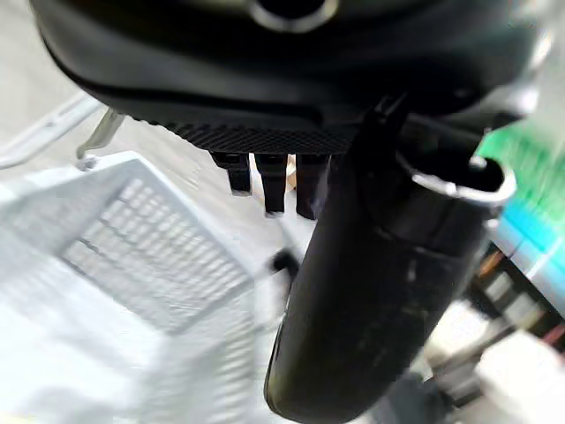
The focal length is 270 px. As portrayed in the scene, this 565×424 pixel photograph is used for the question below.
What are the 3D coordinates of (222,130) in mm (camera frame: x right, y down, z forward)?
(-20, -25, 72)

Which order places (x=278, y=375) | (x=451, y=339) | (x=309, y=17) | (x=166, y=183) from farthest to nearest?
(x=166, y=183) > (x=451, y=339) > (x=278, y=375) > (x=309, y=17)

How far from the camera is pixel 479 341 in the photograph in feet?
0.718

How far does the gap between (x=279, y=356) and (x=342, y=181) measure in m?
0.068

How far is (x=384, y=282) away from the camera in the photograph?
6.2cm

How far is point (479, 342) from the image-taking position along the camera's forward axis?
0.218m

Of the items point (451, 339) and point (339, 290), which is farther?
point (451, 339)

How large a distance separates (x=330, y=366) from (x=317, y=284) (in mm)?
26

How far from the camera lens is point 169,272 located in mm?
418

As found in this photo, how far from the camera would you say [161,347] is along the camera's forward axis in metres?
0.431

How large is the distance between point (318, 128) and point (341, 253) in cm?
3.1

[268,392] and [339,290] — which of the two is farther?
[268,392]

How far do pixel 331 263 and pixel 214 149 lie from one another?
0.055 meters

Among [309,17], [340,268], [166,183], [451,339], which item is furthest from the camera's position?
[166,183]

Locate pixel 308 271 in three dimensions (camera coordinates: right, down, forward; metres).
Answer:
(0.004, 0.014, 0.078)

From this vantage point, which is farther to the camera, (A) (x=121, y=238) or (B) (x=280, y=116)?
(A) (x=121, y=238)

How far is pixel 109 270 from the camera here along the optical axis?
40.3 cm

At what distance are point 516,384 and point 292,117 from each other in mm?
259

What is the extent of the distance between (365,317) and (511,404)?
0.221 meters

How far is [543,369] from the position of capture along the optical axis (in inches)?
7.96

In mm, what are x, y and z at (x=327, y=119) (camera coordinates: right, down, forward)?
(7, -24, 62)

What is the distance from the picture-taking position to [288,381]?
91mm

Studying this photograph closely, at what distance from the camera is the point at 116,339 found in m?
0.388
